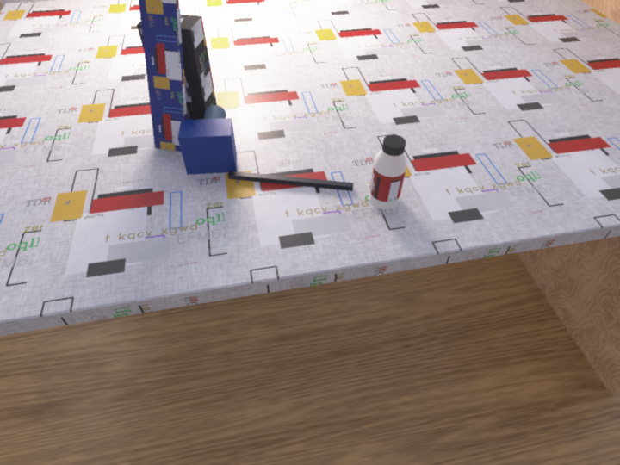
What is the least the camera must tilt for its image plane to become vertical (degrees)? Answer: 48
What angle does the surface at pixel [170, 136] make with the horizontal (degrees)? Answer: 71
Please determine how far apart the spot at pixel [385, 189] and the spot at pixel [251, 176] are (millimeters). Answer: 207
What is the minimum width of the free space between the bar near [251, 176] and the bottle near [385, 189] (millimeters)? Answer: 27
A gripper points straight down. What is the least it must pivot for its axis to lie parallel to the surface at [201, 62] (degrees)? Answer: 0
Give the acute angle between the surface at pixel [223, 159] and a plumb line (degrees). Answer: 0
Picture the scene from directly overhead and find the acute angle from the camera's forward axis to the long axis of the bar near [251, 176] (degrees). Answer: 83
